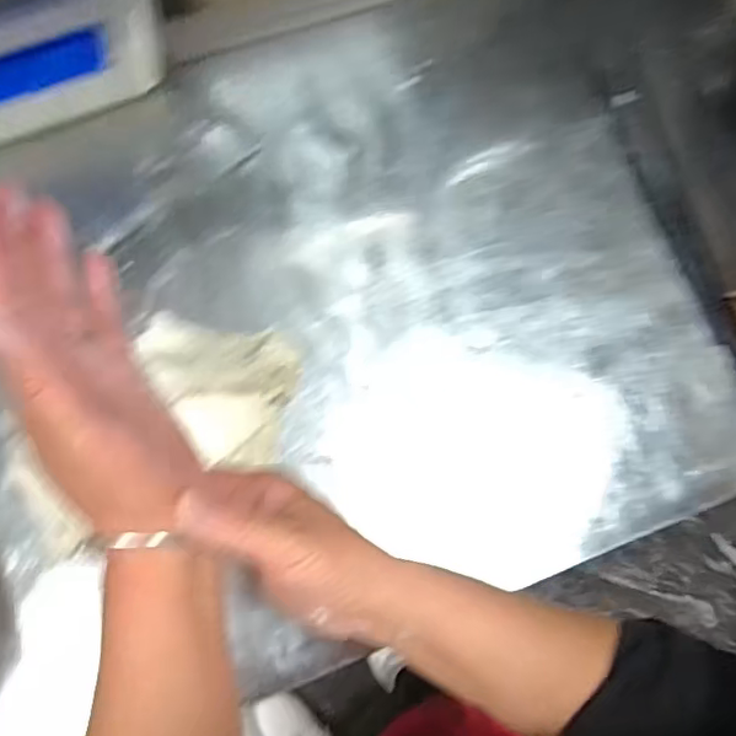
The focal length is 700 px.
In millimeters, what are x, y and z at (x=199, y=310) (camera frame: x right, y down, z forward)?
(-131, -39, 556)

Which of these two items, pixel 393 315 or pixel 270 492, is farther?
pixel 393 315

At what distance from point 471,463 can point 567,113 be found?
0.948 ft

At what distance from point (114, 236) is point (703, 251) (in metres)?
0.470

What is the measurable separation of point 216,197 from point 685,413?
0.417 m

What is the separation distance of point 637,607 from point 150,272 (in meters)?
1.193

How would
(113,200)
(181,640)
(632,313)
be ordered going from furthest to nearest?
(632,313)
(113,200)
(181,640)

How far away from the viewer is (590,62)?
0.648m

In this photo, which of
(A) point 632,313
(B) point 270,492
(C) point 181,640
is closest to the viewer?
(C) point 181,640

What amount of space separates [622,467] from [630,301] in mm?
135

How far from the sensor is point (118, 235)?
54.9 centimetres

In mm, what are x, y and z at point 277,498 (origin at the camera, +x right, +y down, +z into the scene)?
(-48, 69, 357)

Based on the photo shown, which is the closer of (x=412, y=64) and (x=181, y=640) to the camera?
(x=181, y=640)

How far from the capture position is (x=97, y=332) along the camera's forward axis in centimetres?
35.4

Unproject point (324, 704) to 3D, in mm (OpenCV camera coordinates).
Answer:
(-80, 633, 1209)

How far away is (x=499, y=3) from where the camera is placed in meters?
0.642

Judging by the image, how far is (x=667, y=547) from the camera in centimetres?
135.8

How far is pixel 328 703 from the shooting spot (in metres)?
1.212

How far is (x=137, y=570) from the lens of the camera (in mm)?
310

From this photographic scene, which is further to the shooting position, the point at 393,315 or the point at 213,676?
the point at 393,315

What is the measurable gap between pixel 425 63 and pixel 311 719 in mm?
1014

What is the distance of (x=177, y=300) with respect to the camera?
21.77 inches

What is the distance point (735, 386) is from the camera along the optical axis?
60.9 cm
